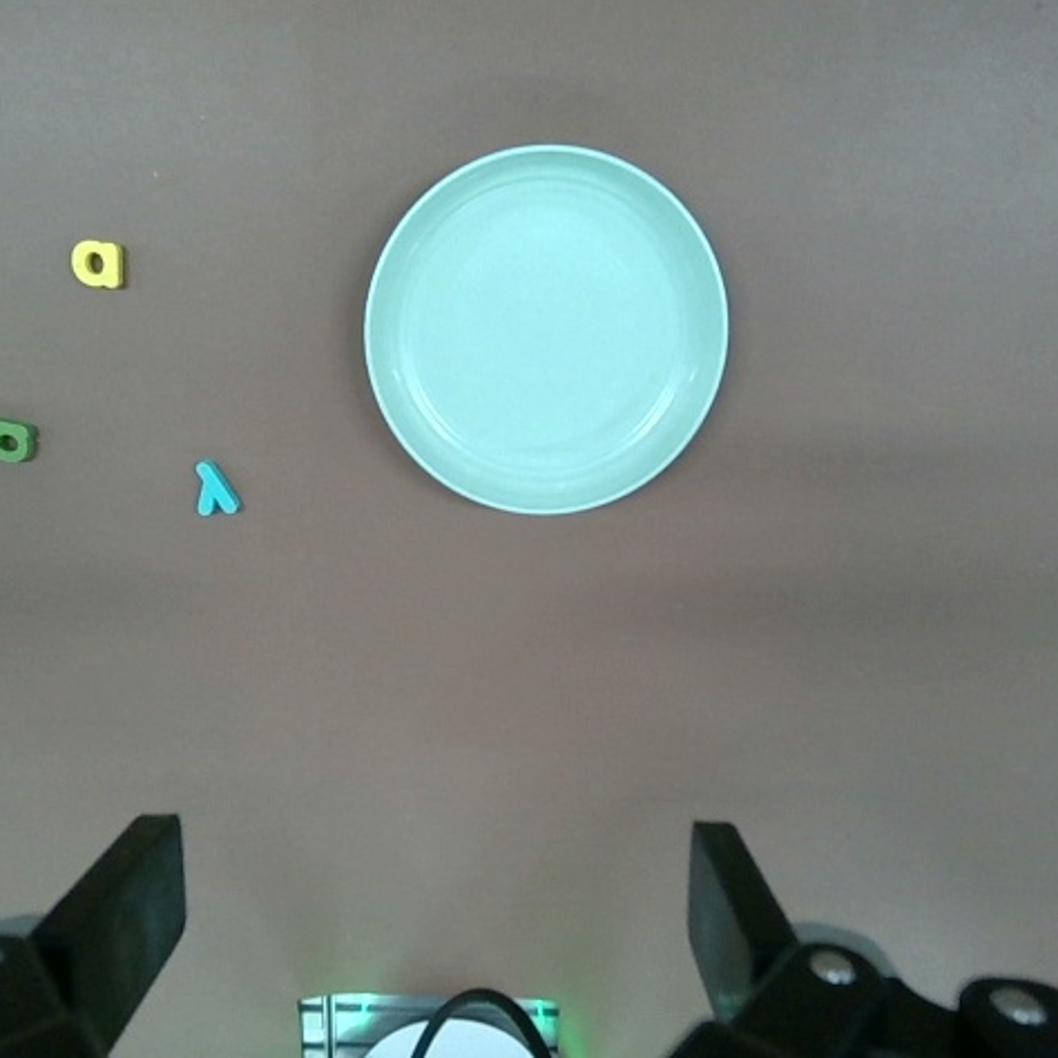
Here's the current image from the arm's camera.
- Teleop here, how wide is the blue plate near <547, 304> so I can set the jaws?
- About 197mm.
